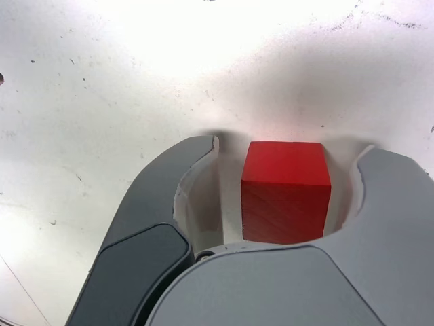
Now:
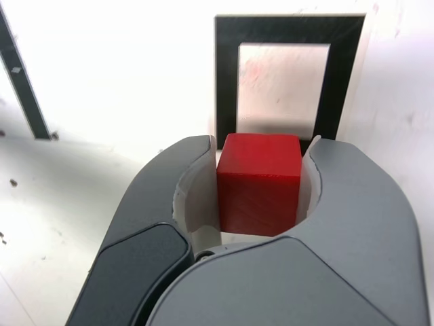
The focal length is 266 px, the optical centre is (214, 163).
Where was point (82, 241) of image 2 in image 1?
[116, 191]
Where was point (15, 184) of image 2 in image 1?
out of view
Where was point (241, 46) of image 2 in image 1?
out of view
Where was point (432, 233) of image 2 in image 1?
out of view
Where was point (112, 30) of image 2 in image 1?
out of view
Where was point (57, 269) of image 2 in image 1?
[75, 241]
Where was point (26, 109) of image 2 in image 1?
out of view
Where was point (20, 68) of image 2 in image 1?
out of view
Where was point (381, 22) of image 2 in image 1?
out of view
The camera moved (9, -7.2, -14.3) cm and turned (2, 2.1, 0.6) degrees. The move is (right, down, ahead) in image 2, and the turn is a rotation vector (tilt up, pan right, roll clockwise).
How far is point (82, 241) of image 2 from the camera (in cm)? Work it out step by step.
In image 1: (116, 191)
Lens distortion: small
With the camera's turn undone = (116, 191) rotated by (-2, -2.1, -0.6) degrees = (105, 202)
Parallax in y = 202 − 241 = -39 px
Pixels from centre = 202 − 163 = 39 px
Depth = (focal length × move down − pixels from centre × move ahead) ÷ parallax = (266 × (-7.2) − 39 × (-14.3)) ÷ (-39) = (-1915.2 − (-557.7)) ÷ (-39) = -1357.5 ÷ (-39) = 34.8 cm
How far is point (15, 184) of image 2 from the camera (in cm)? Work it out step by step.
In image 1: out of view, so can't triangulate
Estimated depth ≈ 31.1 cm
